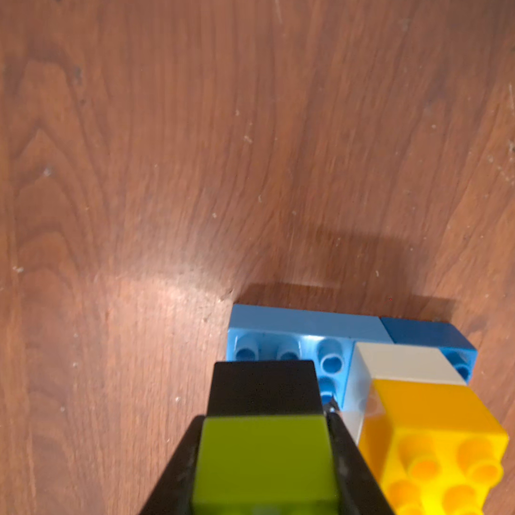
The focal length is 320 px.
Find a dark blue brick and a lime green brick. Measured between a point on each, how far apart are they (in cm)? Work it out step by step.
Dark blue brick: pixel (429, 333), depth ≈ 12.7 cm
Lime green brick: pixel (264, 461), depth ≈ 7.1 cm
Offset in the image plane ≈ 6.5 cm
Depth offset = 12.7 - 7.1 = 5.6 cm
Straight-line distance = √(offset in the image plane² + depth offset²) = √(6.5² + 5.6²) = 8.6 cm
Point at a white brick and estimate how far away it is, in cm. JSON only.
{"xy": [405, 363], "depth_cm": 10.5}
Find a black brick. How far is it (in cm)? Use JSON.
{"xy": [264, 388], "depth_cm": 8.9}
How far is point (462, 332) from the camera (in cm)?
14.2
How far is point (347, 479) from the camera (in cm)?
7.0
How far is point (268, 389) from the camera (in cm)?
8.9
